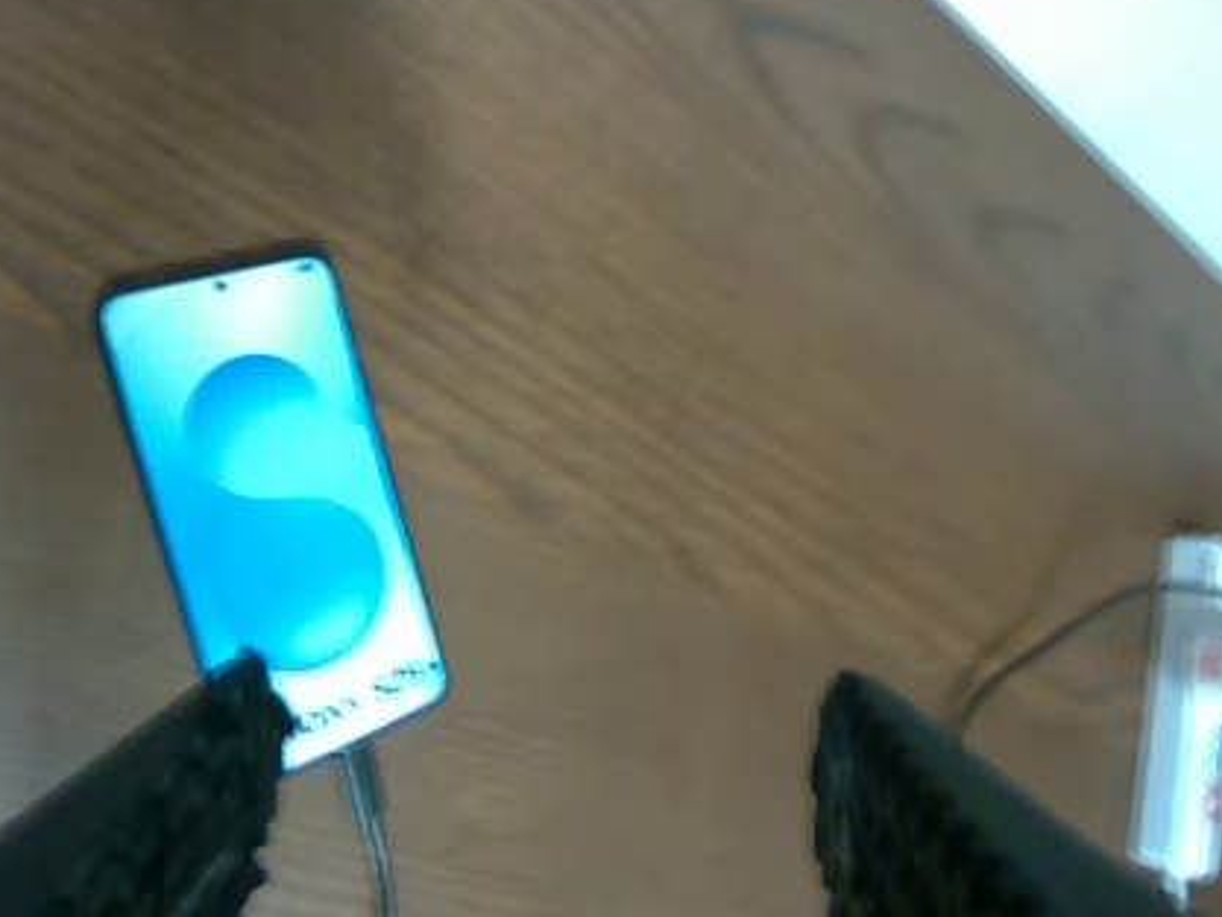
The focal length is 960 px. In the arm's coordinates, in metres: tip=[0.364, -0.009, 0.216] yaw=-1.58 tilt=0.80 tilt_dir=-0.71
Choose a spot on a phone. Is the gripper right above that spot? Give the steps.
Phone: at (230, 344)
Where the gripper would land: (115, 577)
Gap right in the picture ~ 0.026 m
Gap up in the picture ~ 0.072 m
Picture right, in the arm's axes = (cos(yaw), sin(yaw)) = (cos(-1.58), sin(-1.58)) = (-0.009, -1.000)
Picture up, in the arm's axes = (-sin(yaw), cos(yaw)) = (1.000, -0.009)
Move = gap right * picture right + gap up * picture up = 0.026 * (-0.009, -1.000) + 0.072 * (1.000, -0.009) = (0.072, -0.027) m
Goal = tip + move = (0.364, -0.009) + (0.072, -0.027) = (0.436, -0.036) m
Length of the move = sqrt(0.072**2 + (-0.027)**2) = 0.077 m
Lined up (within 0.02 m)? 0.077 >= 0.02, so no
